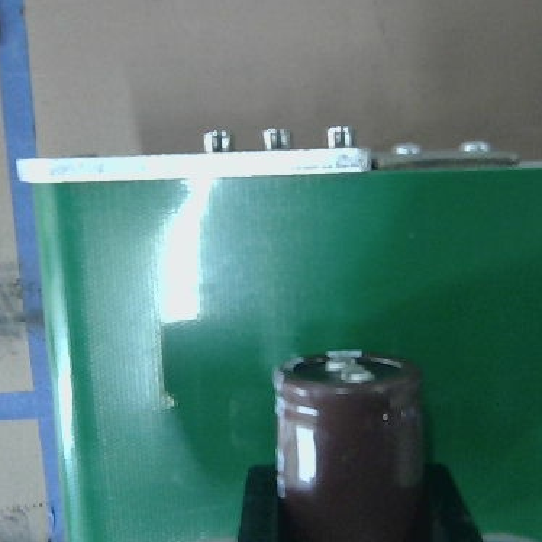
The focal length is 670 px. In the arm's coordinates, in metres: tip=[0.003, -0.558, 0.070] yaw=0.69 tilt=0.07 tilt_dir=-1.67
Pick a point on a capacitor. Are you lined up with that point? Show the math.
Capacitor: pixel (347, 473)
Spot straight below the gripper: (345, 506)
Offset right in the picture: about 0.000 m
Offset up in the picture: about 0.022 m
Picture right, in the arm's axes = (cos(yaw), sin(yaw)) = (cos(0.69), sin(0.69)) = (0.771, 0.637)
Picture up, in the arm's axes = (-sin(yaw), cos(yaw)) = (-0.637, 0.771)
Move = offset right * picture right + offset up * picture up = 0.000 * (0.771, 0.637) + 0.022 * (-0.637, 0.771) = (-0.014, 0.017) m
Target = tip + move = (0.003, -0.558) + (-0.014, 0.017) = (-0.011, -0.541) m
Length of the move = sqrt((-0.014)^2 + 0.017^2) = 0.022 m
Lined up (within 0.02 m)? 0.022 >= 0.02, so no
